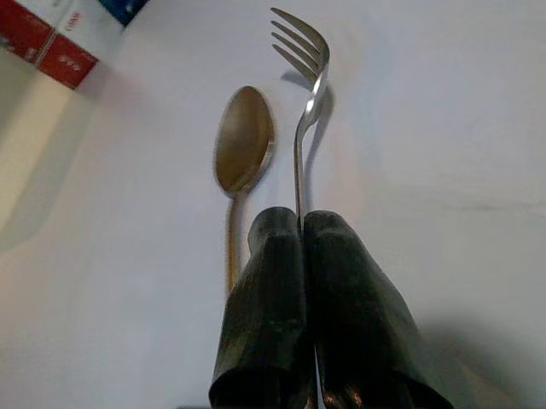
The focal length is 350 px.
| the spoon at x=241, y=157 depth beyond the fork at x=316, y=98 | 2 cm |
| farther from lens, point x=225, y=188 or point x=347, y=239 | Point x=225, y=188 |
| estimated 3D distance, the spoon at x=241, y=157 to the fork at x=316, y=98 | 4 cm |
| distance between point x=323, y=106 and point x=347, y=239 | 9 cm |
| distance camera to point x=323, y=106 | 15 cm |
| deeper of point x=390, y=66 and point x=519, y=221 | Point x=390, y=66 |
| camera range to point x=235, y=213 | 15 cm |
